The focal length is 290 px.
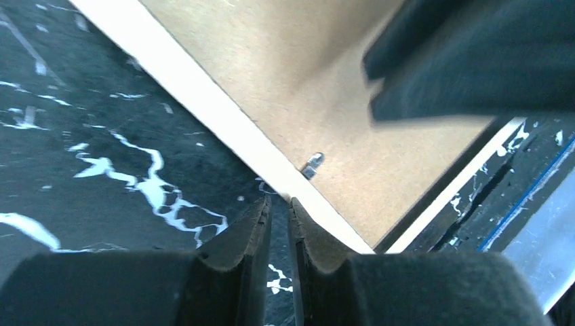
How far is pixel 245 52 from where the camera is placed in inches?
4.73

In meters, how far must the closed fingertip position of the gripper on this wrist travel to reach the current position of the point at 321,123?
0.045

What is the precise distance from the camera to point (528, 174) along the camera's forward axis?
0.316 meters

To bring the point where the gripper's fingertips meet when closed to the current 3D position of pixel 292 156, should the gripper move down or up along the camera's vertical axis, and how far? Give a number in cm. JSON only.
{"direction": "up", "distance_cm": 2.2}

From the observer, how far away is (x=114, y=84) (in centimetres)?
11.3

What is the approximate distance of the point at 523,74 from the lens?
0.081 meters

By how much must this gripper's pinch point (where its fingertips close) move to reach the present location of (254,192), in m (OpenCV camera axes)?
(-0.013, -0.003, 0.014)

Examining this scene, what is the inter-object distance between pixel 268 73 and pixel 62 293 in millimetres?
112

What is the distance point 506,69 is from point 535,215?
15.67 inches

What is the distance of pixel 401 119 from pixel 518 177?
0.299m

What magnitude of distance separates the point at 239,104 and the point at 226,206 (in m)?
0.058

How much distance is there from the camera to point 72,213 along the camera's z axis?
0.409ft

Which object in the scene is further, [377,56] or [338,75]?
[338,75]

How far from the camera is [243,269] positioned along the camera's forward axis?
0.201ft

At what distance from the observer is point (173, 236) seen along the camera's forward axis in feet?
0.496

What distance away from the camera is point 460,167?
0.731 ft

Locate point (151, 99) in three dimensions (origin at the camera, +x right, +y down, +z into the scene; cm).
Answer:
(-5.4, -2.8, 12.1)

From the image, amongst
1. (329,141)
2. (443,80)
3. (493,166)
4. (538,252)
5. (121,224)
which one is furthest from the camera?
(538,252)

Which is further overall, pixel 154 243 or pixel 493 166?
pixel 493 166

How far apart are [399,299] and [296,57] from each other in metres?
0.118

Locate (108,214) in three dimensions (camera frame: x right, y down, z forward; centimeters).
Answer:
(-7.9, 2.2, 13.2)

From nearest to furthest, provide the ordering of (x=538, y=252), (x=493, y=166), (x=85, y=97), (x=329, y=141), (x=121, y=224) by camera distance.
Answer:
(x=85, y=97) < (x=121, y=224) < (x=329, y=141) < (x=493, y=166) < (x=538, y=252)

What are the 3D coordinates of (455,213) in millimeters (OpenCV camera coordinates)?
(165, 45, 276)

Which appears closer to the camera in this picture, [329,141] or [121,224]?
[121,224]

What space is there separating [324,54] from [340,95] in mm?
23

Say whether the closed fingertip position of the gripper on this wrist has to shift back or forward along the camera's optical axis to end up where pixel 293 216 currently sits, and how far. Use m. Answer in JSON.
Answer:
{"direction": "back", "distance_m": 0.036}

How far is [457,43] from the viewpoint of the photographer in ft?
0.251
